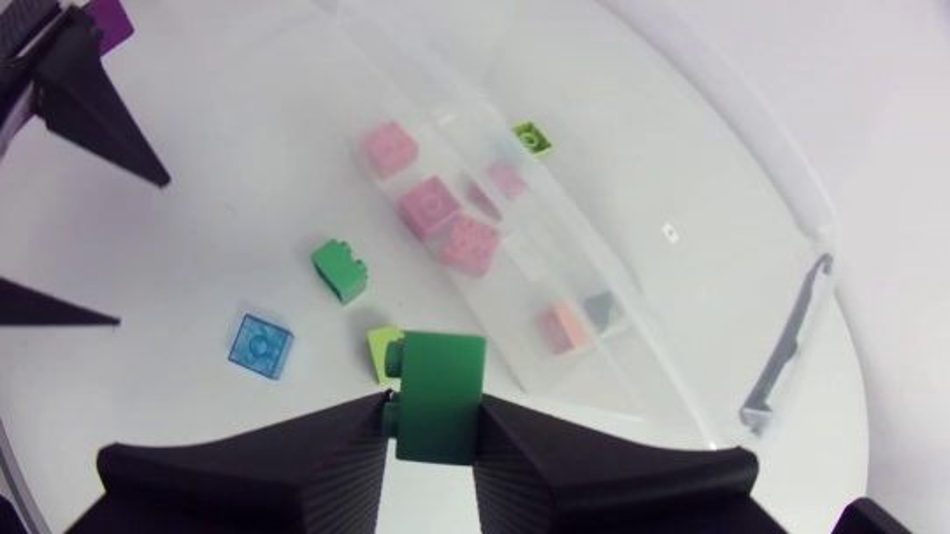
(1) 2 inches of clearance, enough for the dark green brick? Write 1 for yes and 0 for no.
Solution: 1
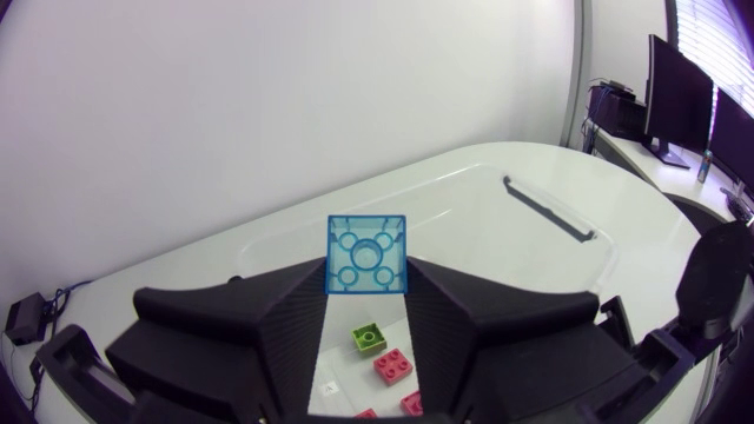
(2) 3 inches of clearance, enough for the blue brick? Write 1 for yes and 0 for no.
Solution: 1
